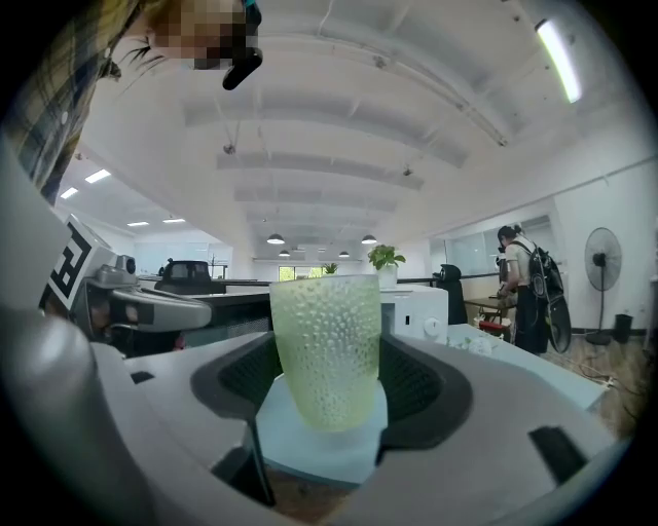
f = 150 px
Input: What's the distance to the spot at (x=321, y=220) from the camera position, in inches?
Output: approximately 218.1 inches
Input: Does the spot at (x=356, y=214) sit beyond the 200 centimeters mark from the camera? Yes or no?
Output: yes
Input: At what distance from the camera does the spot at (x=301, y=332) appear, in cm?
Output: approximately 7.8 centimeters
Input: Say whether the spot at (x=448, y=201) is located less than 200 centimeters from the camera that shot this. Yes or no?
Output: no
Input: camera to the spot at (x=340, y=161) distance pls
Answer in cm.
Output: approximately 329.6 centimeters
